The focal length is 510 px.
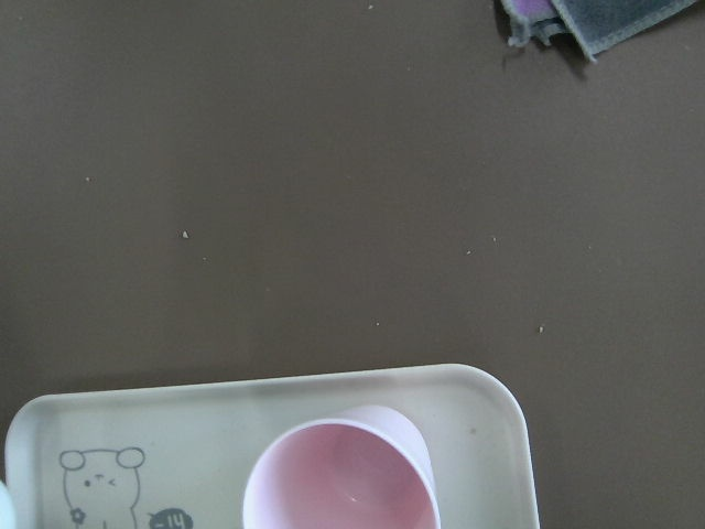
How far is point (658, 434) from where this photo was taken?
9.65 inches

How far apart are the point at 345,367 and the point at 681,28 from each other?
0.810ft

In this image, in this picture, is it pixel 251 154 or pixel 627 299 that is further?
pixel 251 154

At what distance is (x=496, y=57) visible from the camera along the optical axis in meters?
0.276

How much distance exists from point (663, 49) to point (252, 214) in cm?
23.5

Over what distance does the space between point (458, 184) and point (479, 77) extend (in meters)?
0.060

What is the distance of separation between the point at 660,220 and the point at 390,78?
16.0 cm

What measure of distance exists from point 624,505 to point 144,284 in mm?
287

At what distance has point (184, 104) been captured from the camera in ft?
1.038

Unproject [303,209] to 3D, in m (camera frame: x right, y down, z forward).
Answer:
(-0.029, -0.031, 0.294)

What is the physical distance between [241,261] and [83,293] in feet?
0.359

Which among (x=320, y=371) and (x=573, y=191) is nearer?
(x=573, y=191)

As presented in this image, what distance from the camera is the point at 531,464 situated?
0.256 meters

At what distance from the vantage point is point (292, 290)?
292 millimetres

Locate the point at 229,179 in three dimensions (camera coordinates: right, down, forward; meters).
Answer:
(-0.075, -0.050, 0.306)

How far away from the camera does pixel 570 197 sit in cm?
26.2

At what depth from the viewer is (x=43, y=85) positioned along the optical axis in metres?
0.341

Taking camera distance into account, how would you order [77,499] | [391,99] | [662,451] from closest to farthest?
1. [662,451]
2. [391,99]
3. [77,499]

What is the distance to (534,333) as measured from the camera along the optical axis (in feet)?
0.857

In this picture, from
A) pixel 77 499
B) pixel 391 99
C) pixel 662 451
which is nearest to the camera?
pixel 662 451

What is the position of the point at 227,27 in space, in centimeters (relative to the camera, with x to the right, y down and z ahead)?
(-7.8, -14.5, 31.4)

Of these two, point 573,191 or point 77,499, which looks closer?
point 573,191

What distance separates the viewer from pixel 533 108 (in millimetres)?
270
